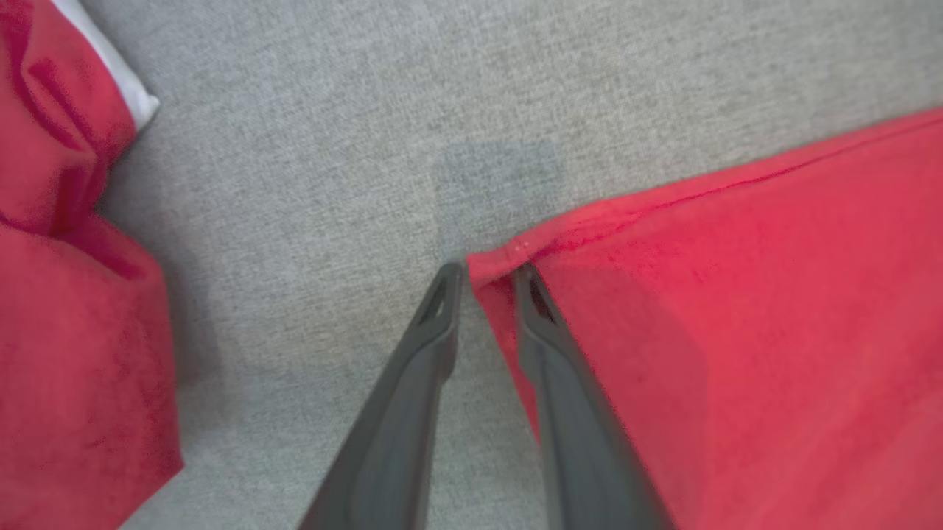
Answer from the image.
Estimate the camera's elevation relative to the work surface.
10.0 cm
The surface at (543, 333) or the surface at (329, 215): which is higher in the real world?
The surface at (543, 333)
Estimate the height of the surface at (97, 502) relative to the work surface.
4.0 cm
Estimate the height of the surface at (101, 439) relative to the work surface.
3.7 cm
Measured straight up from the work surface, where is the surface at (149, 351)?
2.4 cm
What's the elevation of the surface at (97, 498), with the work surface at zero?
4.0 cm
